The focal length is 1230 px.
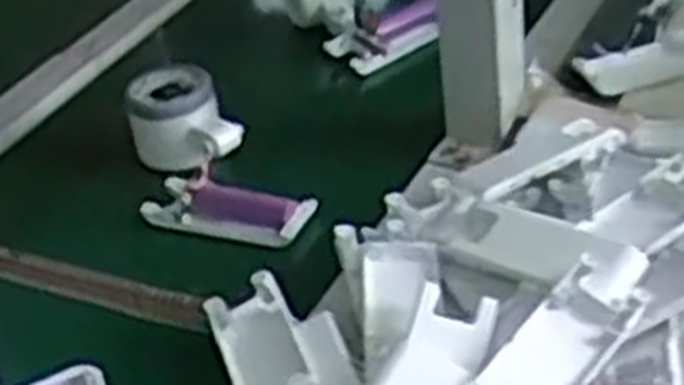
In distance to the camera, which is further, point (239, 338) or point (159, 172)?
point (159, 172)

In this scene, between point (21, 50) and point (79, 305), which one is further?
point (21, 50)

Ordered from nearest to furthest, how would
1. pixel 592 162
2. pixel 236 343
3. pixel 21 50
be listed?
pixel 236 343 → pixel 592 162 → pixel 21 50

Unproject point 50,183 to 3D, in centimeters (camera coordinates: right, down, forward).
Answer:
(-18.7, -0.6, 78.3)

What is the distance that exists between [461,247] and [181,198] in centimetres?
19.9

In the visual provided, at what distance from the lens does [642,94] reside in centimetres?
80.9

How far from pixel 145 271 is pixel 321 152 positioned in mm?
238

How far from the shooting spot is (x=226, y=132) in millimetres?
787

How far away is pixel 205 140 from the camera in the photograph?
0.794 meters

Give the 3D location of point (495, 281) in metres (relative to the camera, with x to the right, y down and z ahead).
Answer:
(0.080, 0.047, 0.645)

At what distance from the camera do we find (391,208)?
69.1 cm

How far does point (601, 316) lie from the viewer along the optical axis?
586 millimetres

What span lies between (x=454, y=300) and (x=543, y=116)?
171mm

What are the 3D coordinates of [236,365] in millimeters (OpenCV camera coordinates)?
(-53, 86, 610)

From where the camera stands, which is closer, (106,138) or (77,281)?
(77,281)

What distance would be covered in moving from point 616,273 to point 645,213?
3.03 inches

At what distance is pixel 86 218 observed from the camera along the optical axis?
30.80 inches

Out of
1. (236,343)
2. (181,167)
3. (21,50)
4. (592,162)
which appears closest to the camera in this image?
(236,343)

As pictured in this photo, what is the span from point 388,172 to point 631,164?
0.232 m

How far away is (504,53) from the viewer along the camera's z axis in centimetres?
78.1

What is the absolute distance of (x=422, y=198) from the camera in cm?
69.7

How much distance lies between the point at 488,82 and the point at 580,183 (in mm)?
130

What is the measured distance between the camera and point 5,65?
1098 mm
